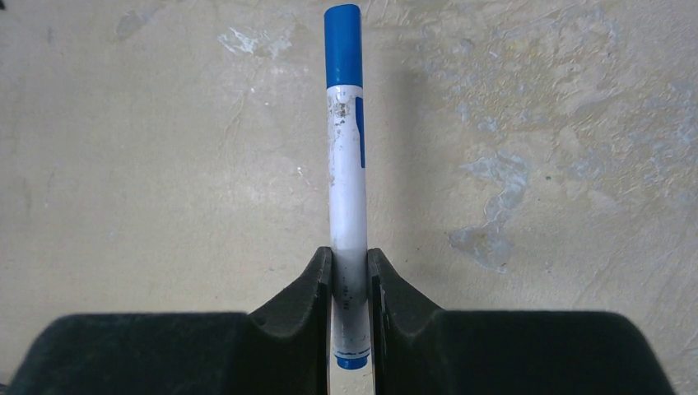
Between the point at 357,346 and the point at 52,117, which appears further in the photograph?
the point at 52,117

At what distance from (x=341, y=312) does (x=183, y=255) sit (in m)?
0.132

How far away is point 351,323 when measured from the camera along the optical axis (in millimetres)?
136

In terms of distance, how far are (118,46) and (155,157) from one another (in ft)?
0.243

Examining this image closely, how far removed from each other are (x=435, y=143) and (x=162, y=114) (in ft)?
0.539

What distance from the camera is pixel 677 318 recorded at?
16.1cm

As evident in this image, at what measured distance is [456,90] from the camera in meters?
0.177

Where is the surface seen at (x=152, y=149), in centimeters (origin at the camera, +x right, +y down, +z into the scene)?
(-12.6, -3.3, 22.1)

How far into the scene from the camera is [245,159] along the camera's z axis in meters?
0.206

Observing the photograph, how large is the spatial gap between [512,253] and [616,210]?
50 mm

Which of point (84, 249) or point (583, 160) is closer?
point (583, 160)

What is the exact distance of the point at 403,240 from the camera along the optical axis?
188 mm

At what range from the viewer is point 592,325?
0.034 metres

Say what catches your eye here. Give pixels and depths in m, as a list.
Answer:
- white marker pen (347,189): 0.138 m

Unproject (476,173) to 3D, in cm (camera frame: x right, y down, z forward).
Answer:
(6.0, -1.5, 17.7)

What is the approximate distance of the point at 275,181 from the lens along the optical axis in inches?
7.99

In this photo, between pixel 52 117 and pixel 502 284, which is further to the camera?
pixel 52 117

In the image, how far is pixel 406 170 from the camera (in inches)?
7.30
